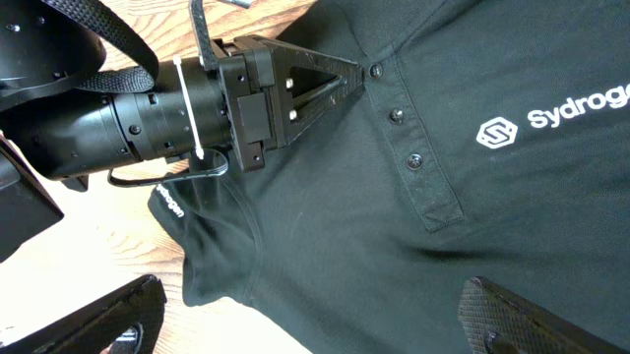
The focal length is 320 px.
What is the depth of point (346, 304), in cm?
27.7
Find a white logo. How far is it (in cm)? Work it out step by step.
Location: (497, 132)
Endpoints: (490, 148), (504, 119)
Apparent span = sqrt((504 - 490)^2 + (148 - 119)^2) = 32 px
Actual span ≈ 2.1 cm
Depth = focal length * actual span / apparent span = 320 * 2.1 / 32 = 21.0 cm
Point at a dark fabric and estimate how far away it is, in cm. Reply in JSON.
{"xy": [342, 239], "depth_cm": 27.7}
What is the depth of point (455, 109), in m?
0.23
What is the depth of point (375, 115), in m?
0.26
